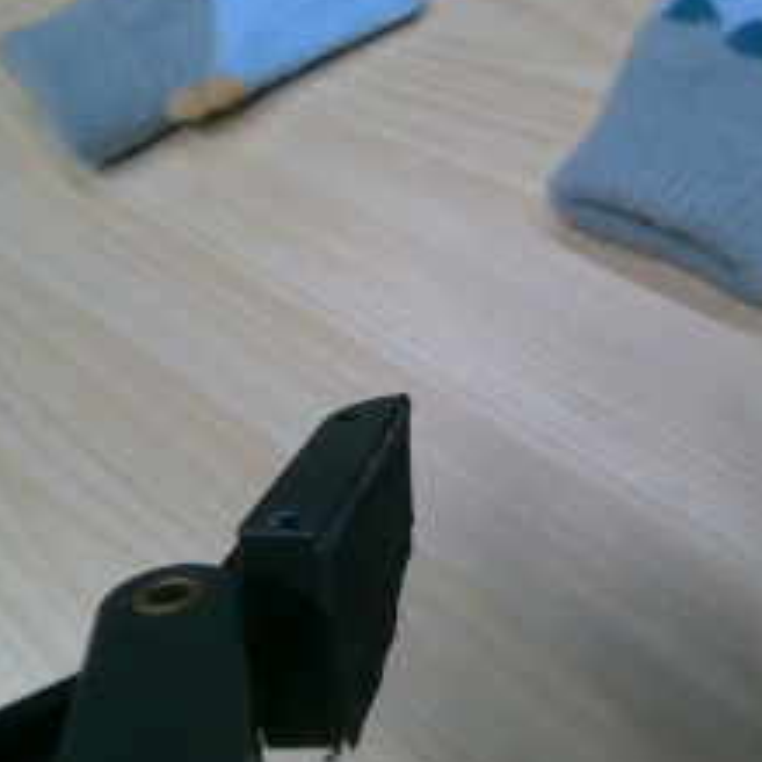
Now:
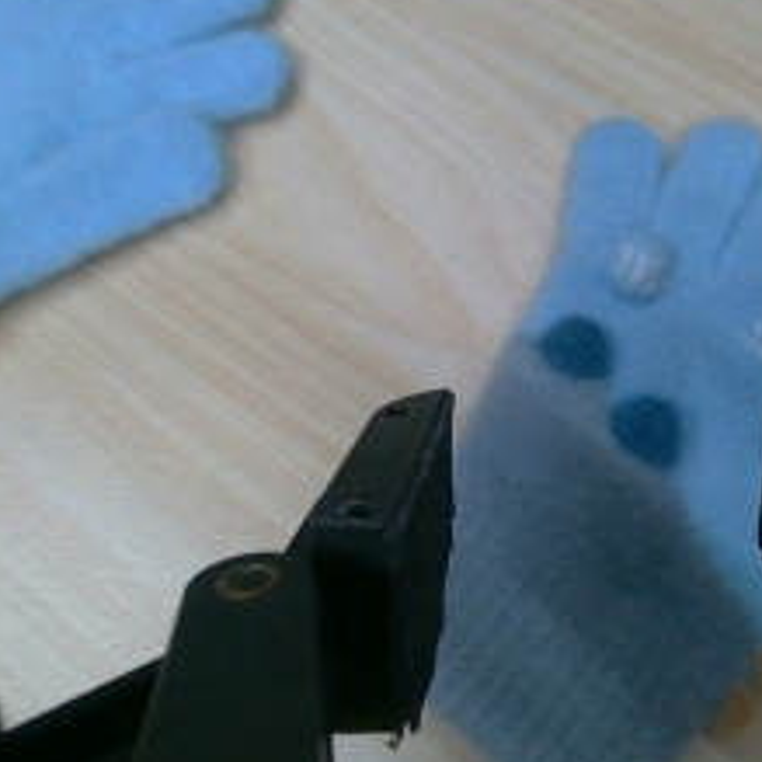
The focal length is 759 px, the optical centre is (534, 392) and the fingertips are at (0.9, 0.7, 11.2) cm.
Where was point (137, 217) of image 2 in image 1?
[363, 21]
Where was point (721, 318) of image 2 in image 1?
out of view
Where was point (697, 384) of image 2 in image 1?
out of view
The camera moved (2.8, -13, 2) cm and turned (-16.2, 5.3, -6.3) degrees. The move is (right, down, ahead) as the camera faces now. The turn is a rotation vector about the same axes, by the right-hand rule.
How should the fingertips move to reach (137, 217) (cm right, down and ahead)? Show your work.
Same point in image 1: (363, 21)
Lens distortion: small
With the camera's turn undone = (363, 21) rotated by (16.2, -5.3, 6.3) degrees = (307, -341)
Shift in y = -341 − 217 = -558 px
Pixels from centre = -341 − 392 = -733 px
Depth = (focal length × move down − pixels from centre × move ahead) ÷ shift = (759 × (-13) − (-733) × 2) ÷ (-558) = (-9867 − (-1466)) ÷ (-558) = -8401 ÷ (-558) = 15.1 cm
Right of the camera = (x − centre x) × depth ÷ focal length = (137 − 534) × 15.1 ÷ 759 = -7.9 cm
Down from the camera = (y − centre y) × depth ÷ focal length = (217 − 392) × 15.1 ÷ 759 = -3.5 cm
Offset = (right, down, depth) − fingertips = (-7.9, -3.5, 15.1) − (0.9, 0.7, 11.2) = (-8.8, -4.2, 3.9) cm
If I closed now, would that point be between the fingertips? no
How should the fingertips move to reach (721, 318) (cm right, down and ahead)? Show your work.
Same point in image 1: out of view, so can't triangulate
Estimated depth ≈ 14.2 cm
Right of the camera = (x − centre x) × depth ÷ focal length = (721 − 534) × 14.2 ÷ 759 = 3.5 cm
Down from the camera = (y − centre y) × depth ÷ focal length = (318 − 392) × 14.2 ÷ 759 = -1.4 cm
Offset = (right, down, depth) − fingertips = (3.5, -1.4, 14.2) − (0.9, 0.7, 11.2) = (2.6, -2.1, 3.0) cm
If I closed now, would that point be between the fingertips? no
